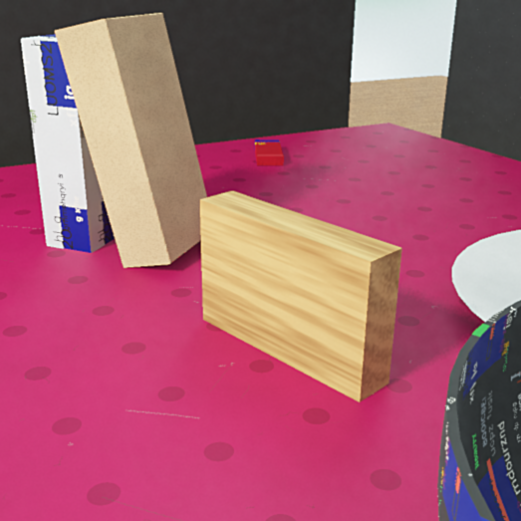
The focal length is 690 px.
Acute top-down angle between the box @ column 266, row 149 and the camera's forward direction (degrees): 3 degrees
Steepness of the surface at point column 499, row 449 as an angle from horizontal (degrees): 70 degrees
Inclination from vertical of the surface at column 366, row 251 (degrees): 90 degrees
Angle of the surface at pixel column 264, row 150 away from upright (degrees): 89 degrees
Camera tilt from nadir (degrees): 67 degrees
